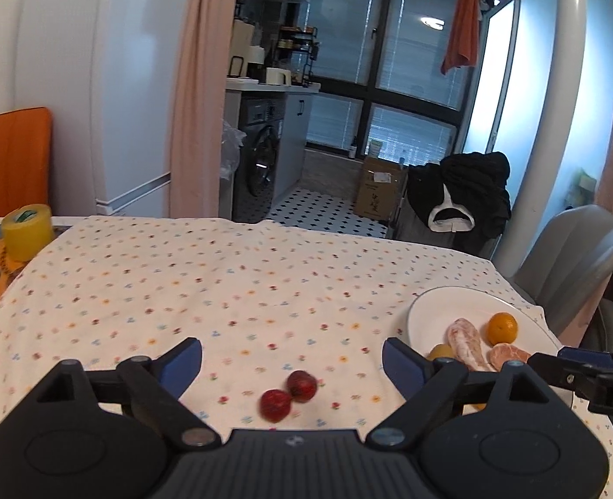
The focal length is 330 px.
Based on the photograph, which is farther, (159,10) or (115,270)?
(159,10)

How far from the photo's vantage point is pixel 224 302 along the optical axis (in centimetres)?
31.6

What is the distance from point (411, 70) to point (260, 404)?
2.742 meters

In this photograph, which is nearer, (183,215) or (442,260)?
(442,260)

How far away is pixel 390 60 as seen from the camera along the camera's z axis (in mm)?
2277

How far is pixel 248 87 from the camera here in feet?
4.567

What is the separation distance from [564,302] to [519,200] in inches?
19.29

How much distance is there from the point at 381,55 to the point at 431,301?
260.8cm

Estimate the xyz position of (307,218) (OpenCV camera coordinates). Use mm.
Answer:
(5, -220, 2293)

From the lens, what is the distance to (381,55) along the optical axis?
2.271 metres

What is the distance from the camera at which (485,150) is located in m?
1.666

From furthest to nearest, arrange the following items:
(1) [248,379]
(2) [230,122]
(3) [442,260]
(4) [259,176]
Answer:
(4) [259,176]
(2) [230,122]
(3) [442,260]
(1) [248,379]

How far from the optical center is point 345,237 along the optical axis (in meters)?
0.494

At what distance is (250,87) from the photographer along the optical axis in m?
1.407

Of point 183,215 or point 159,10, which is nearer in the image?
point 159,10

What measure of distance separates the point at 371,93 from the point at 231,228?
2441mm

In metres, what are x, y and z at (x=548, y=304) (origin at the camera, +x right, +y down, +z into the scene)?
(0.864, 0.181, 0.900)

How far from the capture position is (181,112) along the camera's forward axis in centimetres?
98.7

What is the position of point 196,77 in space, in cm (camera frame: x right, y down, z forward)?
(-37.1, -59.5, 95.6)

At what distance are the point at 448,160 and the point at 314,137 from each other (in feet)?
5.812

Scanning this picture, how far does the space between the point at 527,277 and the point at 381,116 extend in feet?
6.336

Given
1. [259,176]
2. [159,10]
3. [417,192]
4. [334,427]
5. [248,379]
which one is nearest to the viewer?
[334,427]

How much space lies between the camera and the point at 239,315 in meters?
0.308
